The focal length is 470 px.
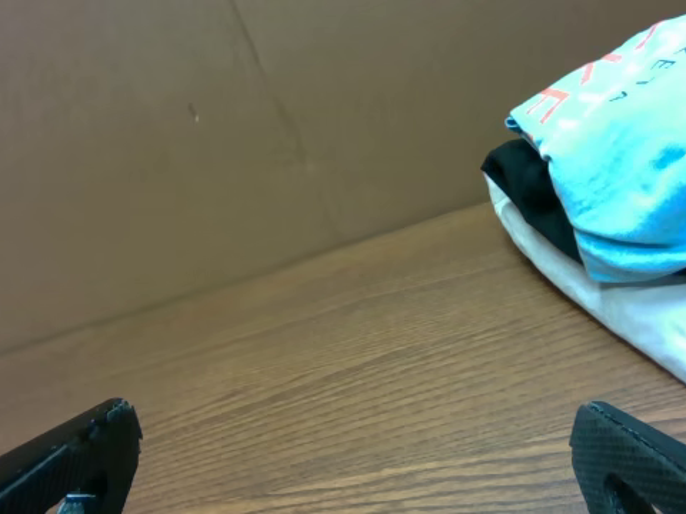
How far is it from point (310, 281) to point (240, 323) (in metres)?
0.100

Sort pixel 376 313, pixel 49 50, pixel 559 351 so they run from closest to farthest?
pixel 559 351 → pixel 376 313 → pixel 49 50

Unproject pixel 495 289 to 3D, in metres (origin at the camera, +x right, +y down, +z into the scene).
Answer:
(0.144, 0.030, 0.434)

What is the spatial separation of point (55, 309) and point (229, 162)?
39.8cm

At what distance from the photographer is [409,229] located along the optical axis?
62.2 cm

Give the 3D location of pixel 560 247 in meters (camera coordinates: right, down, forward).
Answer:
(0.168, -0.007, 0.351)

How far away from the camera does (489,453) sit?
28.7 cm

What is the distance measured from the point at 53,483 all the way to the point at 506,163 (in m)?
0.380

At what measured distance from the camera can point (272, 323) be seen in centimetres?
53.8

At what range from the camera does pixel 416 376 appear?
1.220 ft

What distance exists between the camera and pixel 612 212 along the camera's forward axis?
0.280m

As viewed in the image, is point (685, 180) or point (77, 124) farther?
point (77, 124)

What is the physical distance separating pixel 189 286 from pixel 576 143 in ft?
1.866

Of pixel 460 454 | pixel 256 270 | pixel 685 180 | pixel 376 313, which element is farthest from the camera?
pixel 256 270

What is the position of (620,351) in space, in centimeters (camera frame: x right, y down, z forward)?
(19.3, 6.6, 31.6)

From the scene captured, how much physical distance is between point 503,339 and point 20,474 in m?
0.355

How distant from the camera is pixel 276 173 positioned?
600mm

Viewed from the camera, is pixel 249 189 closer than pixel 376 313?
No

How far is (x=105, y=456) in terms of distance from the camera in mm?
84

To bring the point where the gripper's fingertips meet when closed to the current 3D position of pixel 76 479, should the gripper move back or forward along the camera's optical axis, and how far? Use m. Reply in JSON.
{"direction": "back", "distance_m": 0.019}

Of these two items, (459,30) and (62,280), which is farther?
(62,280)

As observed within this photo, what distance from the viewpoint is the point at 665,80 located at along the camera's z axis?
26.8cm

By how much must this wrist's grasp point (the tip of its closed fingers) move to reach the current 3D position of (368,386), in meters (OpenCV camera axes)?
(0.019, 0.072, 0.288)

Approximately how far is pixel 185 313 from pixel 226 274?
79mm

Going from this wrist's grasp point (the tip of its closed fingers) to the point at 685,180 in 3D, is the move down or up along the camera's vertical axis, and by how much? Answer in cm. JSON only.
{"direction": "up", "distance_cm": 7.6}

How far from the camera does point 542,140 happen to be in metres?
0.339

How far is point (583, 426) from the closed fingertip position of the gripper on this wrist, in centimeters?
4.6
